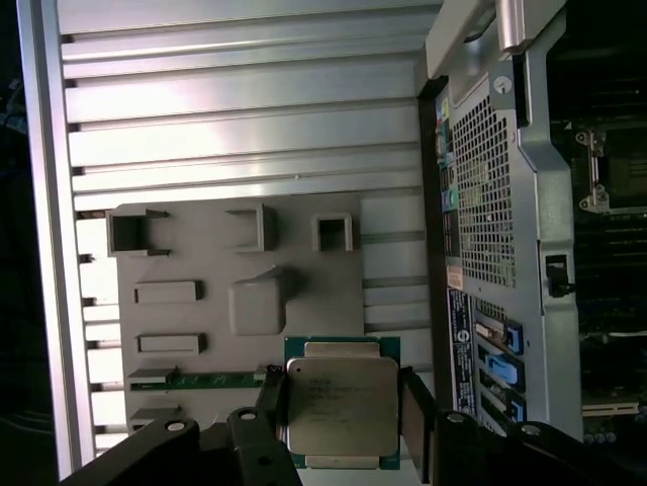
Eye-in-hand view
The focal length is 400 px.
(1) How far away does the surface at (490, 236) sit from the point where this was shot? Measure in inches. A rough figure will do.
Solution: 10
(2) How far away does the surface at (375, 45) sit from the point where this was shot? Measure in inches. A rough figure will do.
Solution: 14
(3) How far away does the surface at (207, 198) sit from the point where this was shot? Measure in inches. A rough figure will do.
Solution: 14
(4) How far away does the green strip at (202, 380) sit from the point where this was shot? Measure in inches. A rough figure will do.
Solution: 14
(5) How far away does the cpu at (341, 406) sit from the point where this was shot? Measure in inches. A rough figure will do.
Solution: 6
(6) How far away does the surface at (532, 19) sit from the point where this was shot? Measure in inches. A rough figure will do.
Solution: 7
